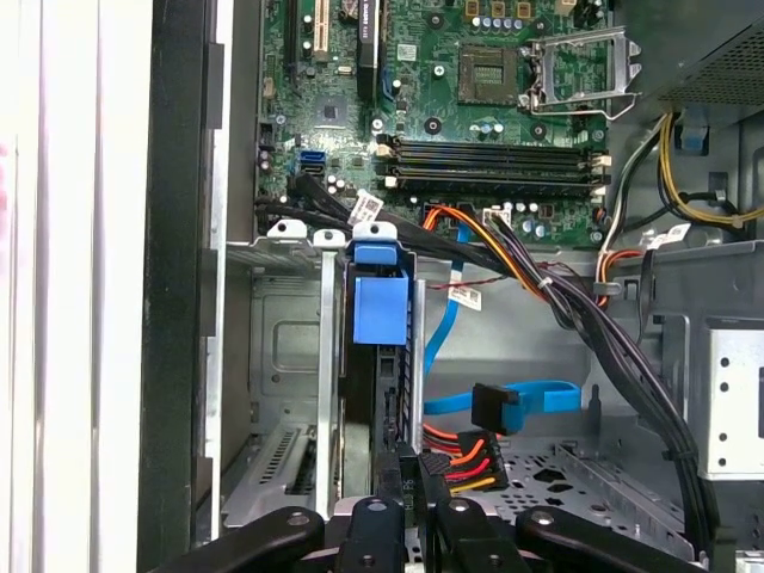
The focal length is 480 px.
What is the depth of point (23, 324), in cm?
33.6
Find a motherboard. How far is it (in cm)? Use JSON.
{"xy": [394, 100], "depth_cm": 33.0}
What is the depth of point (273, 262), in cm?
28.1
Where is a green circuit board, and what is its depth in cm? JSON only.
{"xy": [314, 110], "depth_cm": 32.7}
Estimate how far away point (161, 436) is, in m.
0.166
